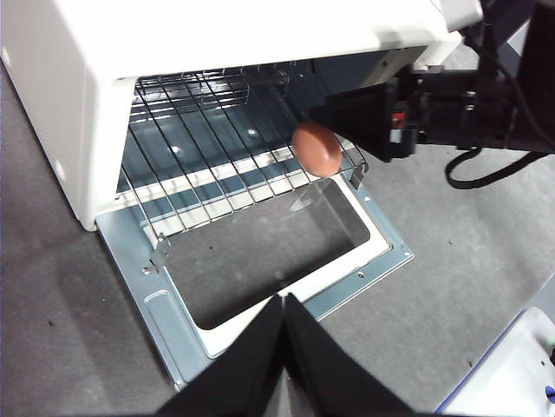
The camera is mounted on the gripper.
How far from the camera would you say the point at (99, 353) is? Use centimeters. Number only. 31.0
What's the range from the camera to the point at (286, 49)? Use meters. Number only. 0.256
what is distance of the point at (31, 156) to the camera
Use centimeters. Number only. 36.5
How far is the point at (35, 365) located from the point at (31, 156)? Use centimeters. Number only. 18.7
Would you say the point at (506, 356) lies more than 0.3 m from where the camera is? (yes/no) Yes.
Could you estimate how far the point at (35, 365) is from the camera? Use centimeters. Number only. 28.8
